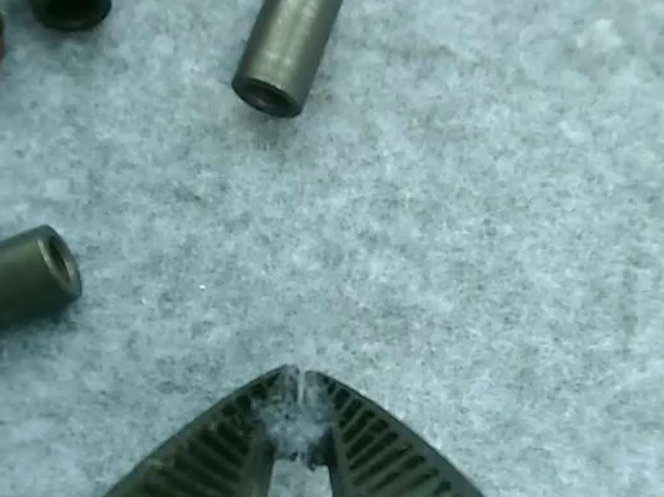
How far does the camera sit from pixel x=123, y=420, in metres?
Close to 0.131 m.

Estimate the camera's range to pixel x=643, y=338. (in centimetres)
Approximately 14.2 cm.

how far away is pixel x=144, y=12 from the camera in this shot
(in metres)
Looks like 0.150 m.

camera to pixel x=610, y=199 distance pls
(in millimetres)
About 147 mm from the camera.

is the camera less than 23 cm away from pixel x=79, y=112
yes

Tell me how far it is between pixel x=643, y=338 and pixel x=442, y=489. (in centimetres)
My estimate is 8.0 cm.

